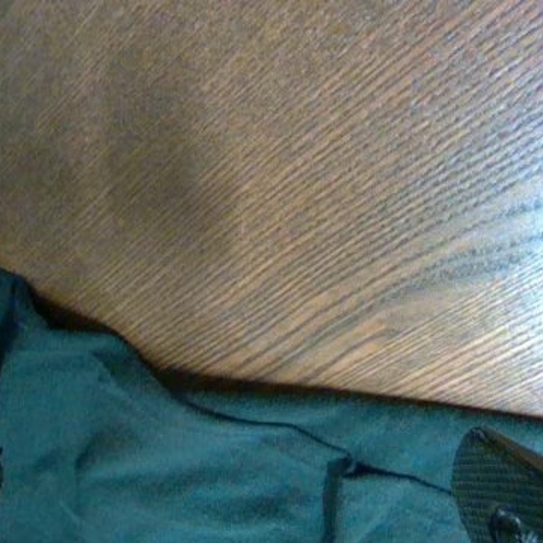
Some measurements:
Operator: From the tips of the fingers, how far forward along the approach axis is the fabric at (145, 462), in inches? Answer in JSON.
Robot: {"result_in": 3.5}
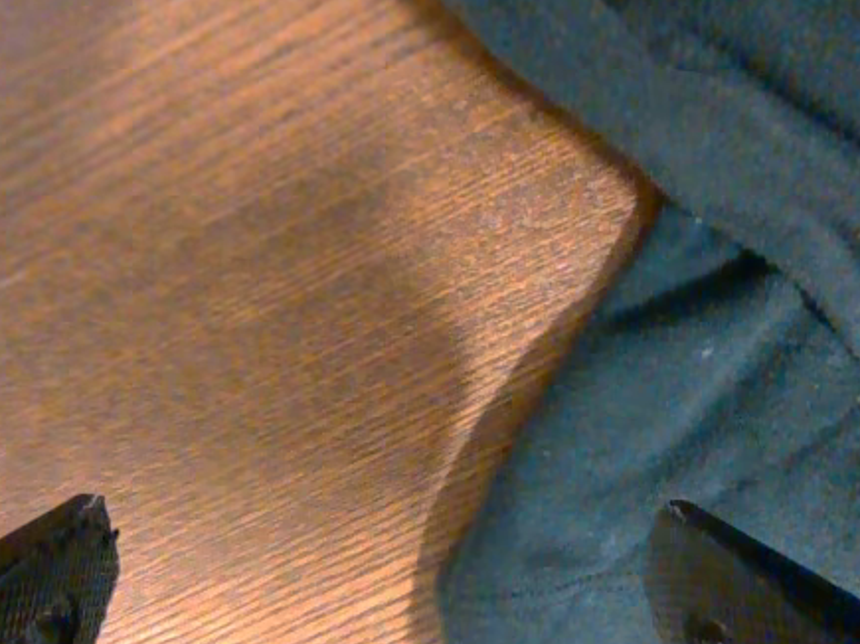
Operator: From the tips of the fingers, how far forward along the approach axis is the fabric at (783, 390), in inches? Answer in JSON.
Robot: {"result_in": 1.8}
